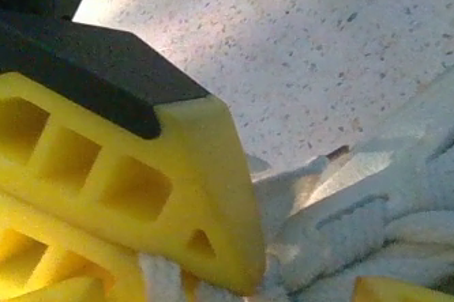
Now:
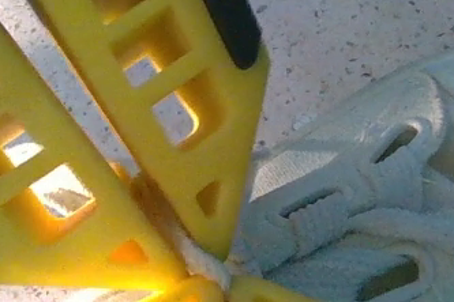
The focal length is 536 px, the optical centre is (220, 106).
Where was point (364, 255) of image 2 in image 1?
[406, 264]
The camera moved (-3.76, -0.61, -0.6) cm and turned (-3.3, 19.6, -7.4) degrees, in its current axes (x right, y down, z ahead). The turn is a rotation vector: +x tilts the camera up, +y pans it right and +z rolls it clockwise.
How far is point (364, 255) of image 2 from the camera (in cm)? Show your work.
In image 1: (406, 264)
Lens distortion: small
With the camera's turn undone = (406, 264) rotated by (3.3, -19.6, 7.4) degrees = (197, 234)
Parallax in x = 197 − 364 = -167 px
Pixels from centre = 197 − 220 = -23 px
Depth = (focal length × move right − pixels from centre × move ahead) / parallax = (536 × (-3.76) − (-23) × (-0.6)) / (-167) = (-2015.36 − 13.8) / (-167) = -2029.16 / (-167) = 12.2 cm
